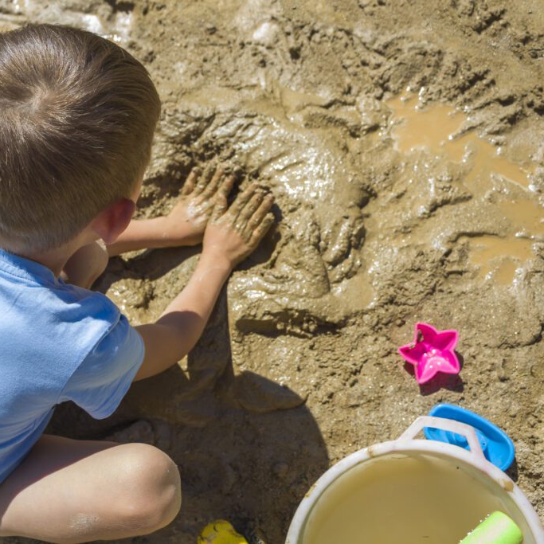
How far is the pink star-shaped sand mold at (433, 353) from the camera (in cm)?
123.3
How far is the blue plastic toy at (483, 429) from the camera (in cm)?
121.6
